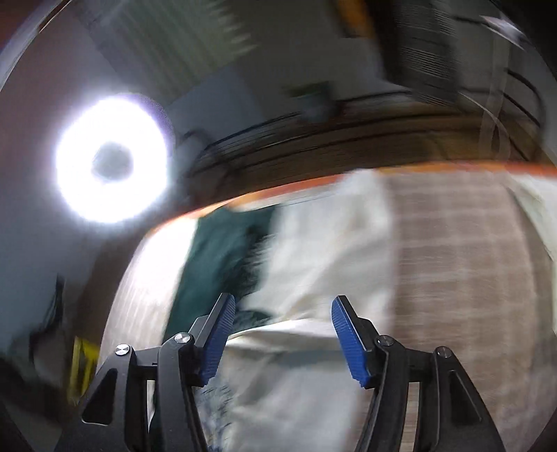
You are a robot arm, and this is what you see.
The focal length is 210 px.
Query: If I'm looking through this camera, how far away is the spot at (245, 305)?
Options: 2.8 in | 1.5 in | 5.1 in | 9.4 in
Result: 9.4 in
Query: Depth of the spot at (330, 302) from the viewer?
Options: 4.7 in | 7.9 in | 2.8 in | 1.7 in
Result: 7.9 in
Query: I'd like to know the distance between the spot at (288, 219) and the spot at (122, 347).
Options: 22.9 in | 34.9 in | 9.9 in | 15.0 in
Result: 9.9 in
Query: Looking at this photo, what's the depth of the spot at (201, 226)?
Options: 8.1 in | 14.1 in
Result: 14.1 in
Query: Going by depth from the camera, is the spot at (288, 219) the nearer one relative to the spot at (122, 347)?
Options: Yes | No
Result: No
Query: What is the depth value of the spot at (319, 403)?
Options: 10.4 in | 18.9 in | 5.7 in | 3.1 in
Result: 5.7 in
Query: Could you work out the distance between the spot at (319, 403) and the spot at (143, 157)?
Options: 20.1 in | 11.0 in
Result: 20.1 in
Query: How far is the spot at (245, 305) located from the spot at (330, 302)?
Options: 3.9 in | 1.8 in
Result: 3.9 in
